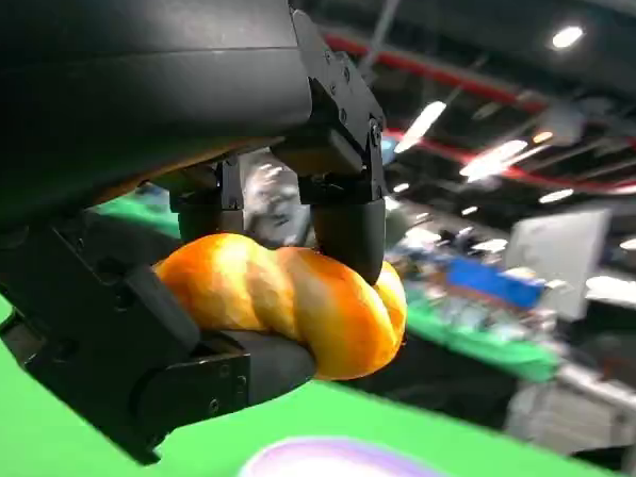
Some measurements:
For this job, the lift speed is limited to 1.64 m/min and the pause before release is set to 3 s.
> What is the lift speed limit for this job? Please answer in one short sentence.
The lift speed limit is 1.64 m/min.
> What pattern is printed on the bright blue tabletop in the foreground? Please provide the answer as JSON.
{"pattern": null, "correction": "The foreground surface is green rather than blue, and no printed pattern is visible on it."}
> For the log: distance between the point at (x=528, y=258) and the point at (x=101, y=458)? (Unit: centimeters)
162 centimeters
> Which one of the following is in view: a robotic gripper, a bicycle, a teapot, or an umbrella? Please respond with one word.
Gripper
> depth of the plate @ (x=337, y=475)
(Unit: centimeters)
30 centimeters
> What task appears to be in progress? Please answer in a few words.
Moving a held object with a gripper
